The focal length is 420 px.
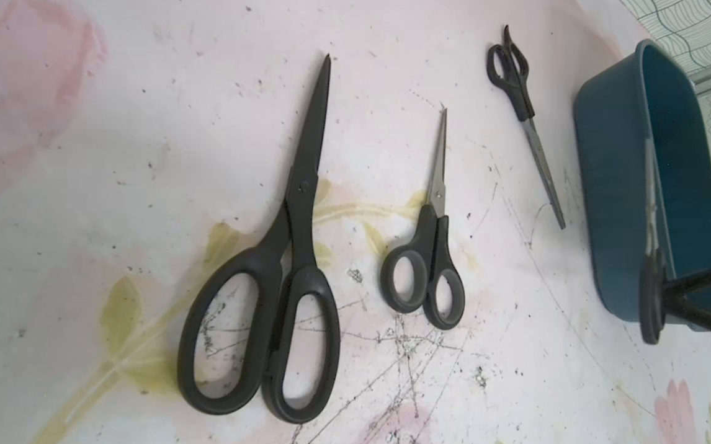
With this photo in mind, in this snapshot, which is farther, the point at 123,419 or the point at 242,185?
the point at 242,185

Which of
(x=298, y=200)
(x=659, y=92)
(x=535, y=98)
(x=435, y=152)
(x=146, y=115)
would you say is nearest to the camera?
(x=146, y=115)

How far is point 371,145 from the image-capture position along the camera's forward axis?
0.804 ft

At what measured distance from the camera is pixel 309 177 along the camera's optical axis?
0.209 m

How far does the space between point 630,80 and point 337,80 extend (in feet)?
0.881

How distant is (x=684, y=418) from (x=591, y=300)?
212 millimetres

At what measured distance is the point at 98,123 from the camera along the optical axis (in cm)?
16.8

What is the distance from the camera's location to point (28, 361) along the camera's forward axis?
14.0cm

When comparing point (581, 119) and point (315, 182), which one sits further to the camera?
point (581, 119)

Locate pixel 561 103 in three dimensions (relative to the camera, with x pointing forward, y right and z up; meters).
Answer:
(0.395, 0.196, 0.105)

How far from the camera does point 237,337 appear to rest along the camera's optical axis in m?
0.179

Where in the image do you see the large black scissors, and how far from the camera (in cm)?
[286,251], 19.8 cm

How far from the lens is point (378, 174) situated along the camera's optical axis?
244 millimetres

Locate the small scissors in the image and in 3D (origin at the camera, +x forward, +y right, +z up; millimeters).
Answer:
(424, 251), at (241, 40, -17)

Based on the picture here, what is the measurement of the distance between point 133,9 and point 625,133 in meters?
0.360

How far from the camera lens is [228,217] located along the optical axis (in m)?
0.188

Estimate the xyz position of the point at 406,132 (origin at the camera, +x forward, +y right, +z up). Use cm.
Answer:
(26.4, 3.3, 5.2)

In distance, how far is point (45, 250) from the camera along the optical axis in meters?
0.149

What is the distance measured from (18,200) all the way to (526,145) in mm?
327
